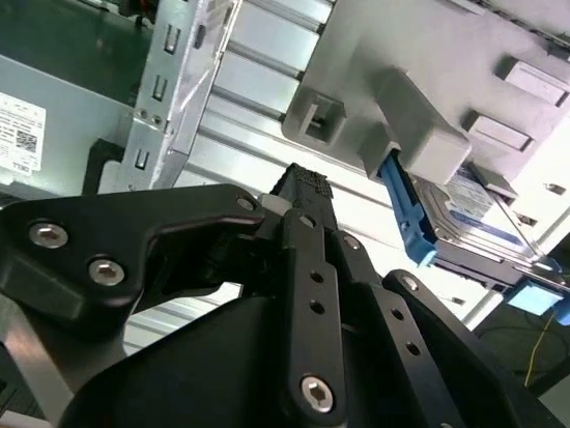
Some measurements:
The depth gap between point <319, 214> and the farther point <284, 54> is 19.5 centimetres.
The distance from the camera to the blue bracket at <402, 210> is 28.0 centimetres.
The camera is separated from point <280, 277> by 9.7 centimetres.
